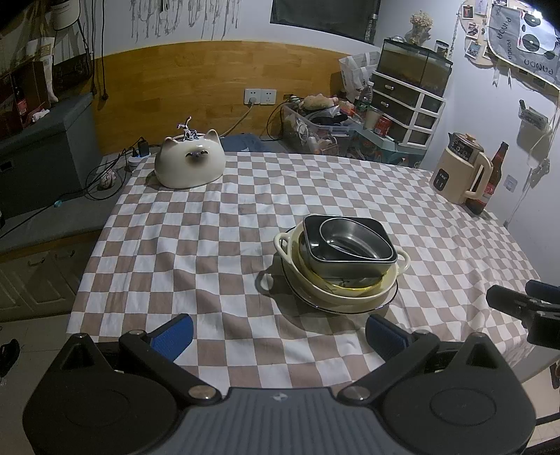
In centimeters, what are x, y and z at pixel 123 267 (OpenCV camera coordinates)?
(-26.9, 1.7, 39.7)

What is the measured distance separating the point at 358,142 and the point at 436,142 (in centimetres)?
40.3

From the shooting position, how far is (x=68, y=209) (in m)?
0.796

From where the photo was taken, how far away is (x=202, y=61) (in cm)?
94.5

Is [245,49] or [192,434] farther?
[245,49]

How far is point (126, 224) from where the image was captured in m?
0.470

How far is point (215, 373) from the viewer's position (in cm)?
30.2

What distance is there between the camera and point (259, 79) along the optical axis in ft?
3.640

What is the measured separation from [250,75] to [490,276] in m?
1.312

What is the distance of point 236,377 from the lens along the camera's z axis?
0.304m

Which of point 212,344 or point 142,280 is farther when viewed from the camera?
point 142,280

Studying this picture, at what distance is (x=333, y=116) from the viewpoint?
3.708ft

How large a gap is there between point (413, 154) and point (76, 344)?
1.367m

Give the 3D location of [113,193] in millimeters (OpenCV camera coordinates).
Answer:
(-664, -256, 874)

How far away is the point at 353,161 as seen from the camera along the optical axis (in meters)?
0.781

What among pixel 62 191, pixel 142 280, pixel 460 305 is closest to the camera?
pixel 142 280

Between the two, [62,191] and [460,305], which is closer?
[460,305]

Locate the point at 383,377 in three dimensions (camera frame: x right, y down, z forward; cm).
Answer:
(3.0, 3.5, 6.7)

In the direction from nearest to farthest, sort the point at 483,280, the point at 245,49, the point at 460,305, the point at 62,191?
the point at 460,305, the point at 483,280, the point at 62,191, the point at 245,49

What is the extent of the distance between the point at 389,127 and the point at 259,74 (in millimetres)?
694

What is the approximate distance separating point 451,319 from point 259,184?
51.6 centimetres

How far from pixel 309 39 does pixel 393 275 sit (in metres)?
1.339

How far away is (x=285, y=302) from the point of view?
1.297 ft
